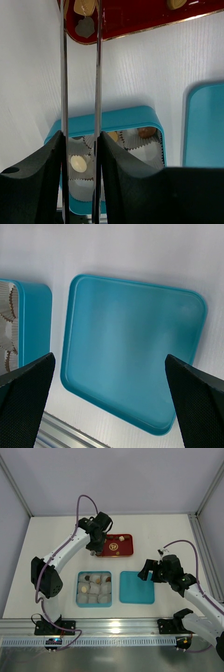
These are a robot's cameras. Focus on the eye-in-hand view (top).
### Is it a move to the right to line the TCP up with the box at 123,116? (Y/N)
Y

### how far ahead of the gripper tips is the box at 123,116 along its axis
Roughly 3.7 in

